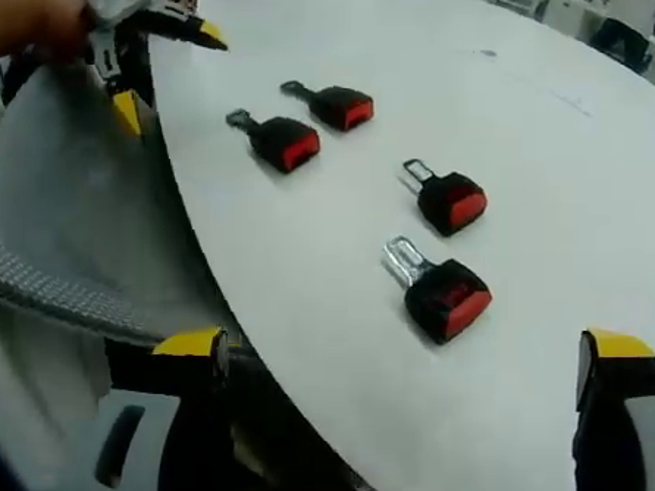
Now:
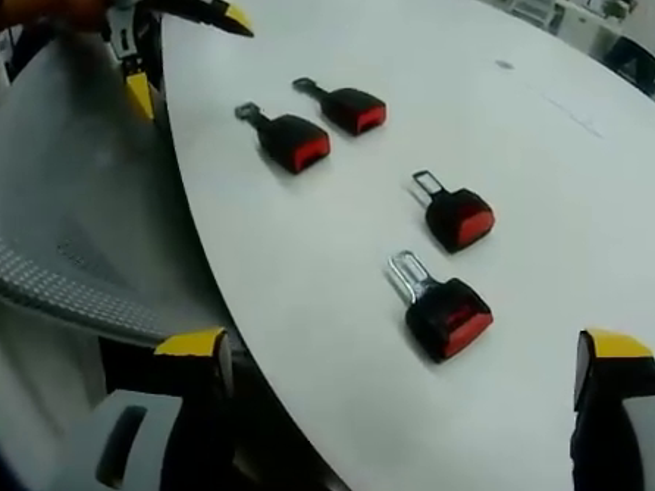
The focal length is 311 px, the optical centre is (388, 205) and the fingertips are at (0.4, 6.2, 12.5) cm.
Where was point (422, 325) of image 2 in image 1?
[421, 308]
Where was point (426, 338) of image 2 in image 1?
[426, 321]
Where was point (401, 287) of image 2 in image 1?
[398, 272]
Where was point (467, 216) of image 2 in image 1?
[458, 199]
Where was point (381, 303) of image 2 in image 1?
[379, 290]
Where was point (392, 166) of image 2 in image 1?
[382, 158]
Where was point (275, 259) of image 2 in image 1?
[270, 254]
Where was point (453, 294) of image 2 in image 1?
[450, 276]
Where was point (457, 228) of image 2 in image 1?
[449, 211]
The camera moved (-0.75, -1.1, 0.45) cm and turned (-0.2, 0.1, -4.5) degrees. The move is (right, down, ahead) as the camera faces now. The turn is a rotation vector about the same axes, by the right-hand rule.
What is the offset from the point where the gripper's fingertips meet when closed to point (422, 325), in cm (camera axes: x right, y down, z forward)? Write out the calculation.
In image 1: (421, 308)
Lens distortion: too large to triangulate
Depth ≈ 20.2 cm
Right of the camera ≈ 2.3 cm
Down from the camera ≈ 8.2 cm
From the fingertips = (right, down, depth) - fingertips = (2.3, 8.2, 20.2) - (0.4, 6.2, 12.5) = (1.9, 2.0, 7.7) cm
Would the fingertips close on that exact spot? no
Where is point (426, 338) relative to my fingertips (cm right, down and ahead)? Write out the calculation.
In image 1: (426, 321)
Lens distortion: too large to triangulate
Depth ≈ 20.1 cm
Right of the camera ≈ 2.6 cm
Down from the camera ≈ 9.2 cm
From the fingertips = (right, down, depth) - fingertips = (2.6, 9.2, 20.1) - (0.4, 6.2, 12.5) = (2.2, 3.0, 7.6) cm
Would the fingertips close on that exact spot? no
